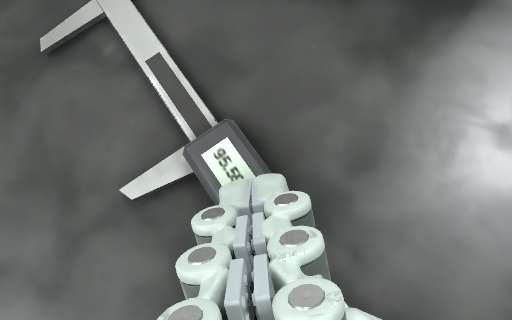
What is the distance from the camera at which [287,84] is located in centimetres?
20.9

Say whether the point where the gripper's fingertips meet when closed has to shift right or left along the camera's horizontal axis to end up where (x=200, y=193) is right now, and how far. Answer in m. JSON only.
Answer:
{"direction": "left", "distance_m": 0.026}

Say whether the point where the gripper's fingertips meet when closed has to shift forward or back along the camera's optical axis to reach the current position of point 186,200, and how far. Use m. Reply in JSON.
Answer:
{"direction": "forward", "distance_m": 0.049}

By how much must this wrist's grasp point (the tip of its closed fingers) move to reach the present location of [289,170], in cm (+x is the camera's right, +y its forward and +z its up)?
(1.5, 4.7, 1.8)

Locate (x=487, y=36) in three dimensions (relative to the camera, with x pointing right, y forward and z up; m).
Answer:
(0.111, 0.203, 0.059)

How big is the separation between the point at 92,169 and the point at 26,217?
39 millimetres

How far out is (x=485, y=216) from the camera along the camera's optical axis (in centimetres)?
17.7

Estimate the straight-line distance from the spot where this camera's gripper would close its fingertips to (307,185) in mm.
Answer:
50

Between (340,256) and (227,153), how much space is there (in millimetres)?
65

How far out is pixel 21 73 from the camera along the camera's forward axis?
0.234 m

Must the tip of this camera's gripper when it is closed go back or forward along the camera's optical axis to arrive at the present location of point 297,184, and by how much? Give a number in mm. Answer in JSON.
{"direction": "forward", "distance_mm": 44}

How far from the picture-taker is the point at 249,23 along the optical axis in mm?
224

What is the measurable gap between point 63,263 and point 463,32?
219 millimetres

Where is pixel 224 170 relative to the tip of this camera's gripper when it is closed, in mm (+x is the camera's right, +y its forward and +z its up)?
(-14, 36, 18)

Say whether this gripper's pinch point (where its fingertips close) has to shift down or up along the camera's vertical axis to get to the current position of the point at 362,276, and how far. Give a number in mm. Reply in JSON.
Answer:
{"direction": "down", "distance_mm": 26}

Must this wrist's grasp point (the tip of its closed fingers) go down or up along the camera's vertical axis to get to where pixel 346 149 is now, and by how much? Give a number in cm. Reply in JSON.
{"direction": "up", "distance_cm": 2.7}

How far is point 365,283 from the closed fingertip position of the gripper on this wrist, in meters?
0.059

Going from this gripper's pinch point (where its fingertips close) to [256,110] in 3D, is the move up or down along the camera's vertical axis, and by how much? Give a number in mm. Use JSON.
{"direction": "up", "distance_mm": 47}

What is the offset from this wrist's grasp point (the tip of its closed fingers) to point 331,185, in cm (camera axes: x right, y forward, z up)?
(3.3, 4.2, 1.1)

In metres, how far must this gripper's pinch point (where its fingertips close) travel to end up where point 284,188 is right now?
0.016
